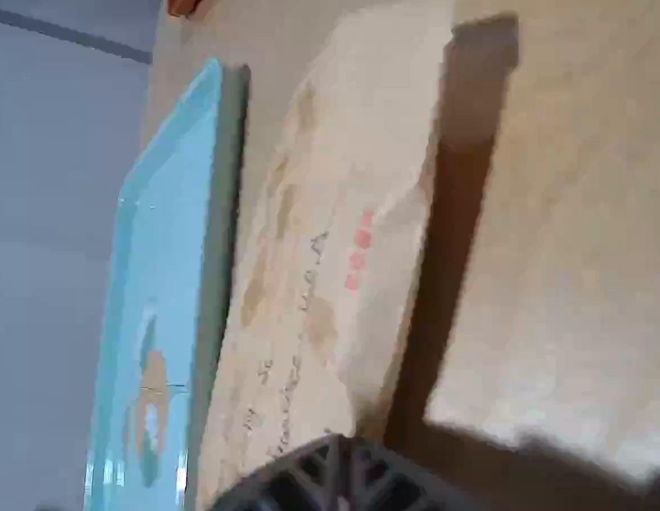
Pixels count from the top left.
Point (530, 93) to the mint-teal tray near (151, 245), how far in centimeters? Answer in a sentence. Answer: The 3D distance between point (530, 93) and the mint-teal tray near (151, 245) comes to 31.4cm.
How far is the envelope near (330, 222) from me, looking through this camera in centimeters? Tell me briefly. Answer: From the lens, the envelope near (330, 222) is about 13.9cm away.
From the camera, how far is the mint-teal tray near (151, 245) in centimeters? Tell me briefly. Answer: The depth at the mint-teal tray near (151, 245) is 38.0cm.
